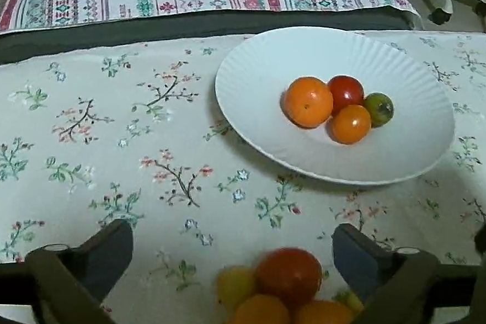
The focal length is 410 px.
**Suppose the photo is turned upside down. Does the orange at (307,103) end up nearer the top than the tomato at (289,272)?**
no

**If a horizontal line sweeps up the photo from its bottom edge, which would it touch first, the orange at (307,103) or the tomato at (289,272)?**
the tomato

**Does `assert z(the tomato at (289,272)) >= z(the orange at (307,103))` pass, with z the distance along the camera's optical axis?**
no

